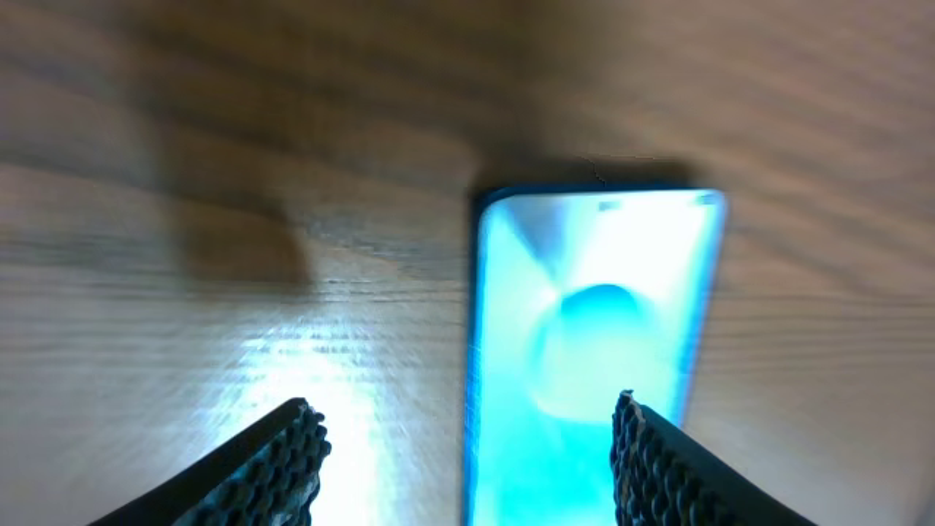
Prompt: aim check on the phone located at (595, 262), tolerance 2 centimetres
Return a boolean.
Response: false

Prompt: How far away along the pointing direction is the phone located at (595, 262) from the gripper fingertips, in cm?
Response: 3.7 centimetres

